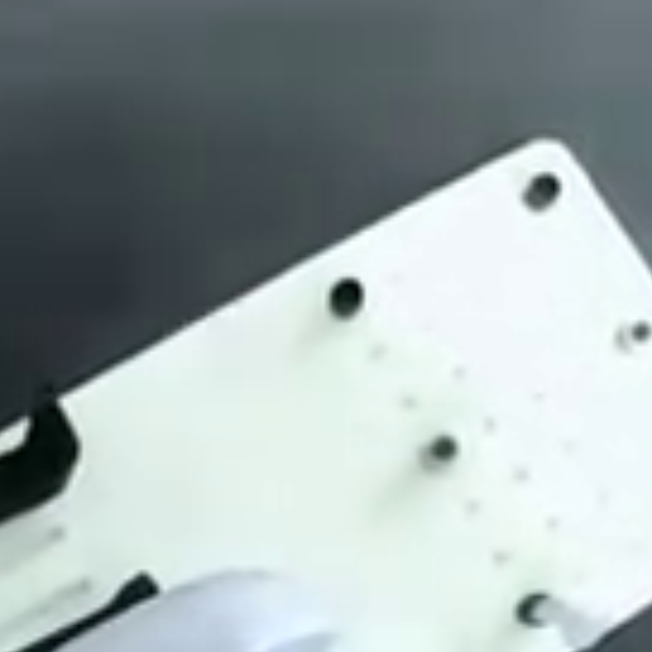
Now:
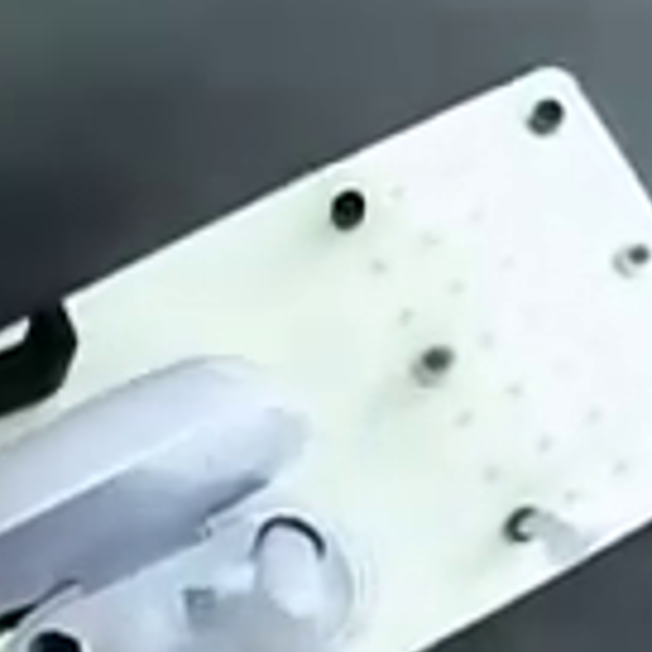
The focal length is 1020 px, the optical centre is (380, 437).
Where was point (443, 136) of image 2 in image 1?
[438, 216]
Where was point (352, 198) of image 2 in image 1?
[349, 287]
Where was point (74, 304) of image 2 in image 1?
[72, 403]
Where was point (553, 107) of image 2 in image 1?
[549, 182]
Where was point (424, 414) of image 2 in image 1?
[431, 503]
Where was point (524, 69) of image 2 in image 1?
[518, 143]
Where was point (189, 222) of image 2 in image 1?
[184, 315]
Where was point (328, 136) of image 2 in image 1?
[322, 217]
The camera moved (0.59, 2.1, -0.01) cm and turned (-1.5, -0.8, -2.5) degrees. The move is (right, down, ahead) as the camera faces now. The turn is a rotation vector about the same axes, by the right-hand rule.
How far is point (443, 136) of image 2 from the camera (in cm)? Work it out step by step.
In image 1: (438, 216)
Lens distortion: too large to triangulate
Estimated depth: about 35.0 cm
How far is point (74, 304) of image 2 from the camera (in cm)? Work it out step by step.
In image 1: (72, 403)
Lens distortion: too large to triangulate
Estimated depth: about 33.3 cm
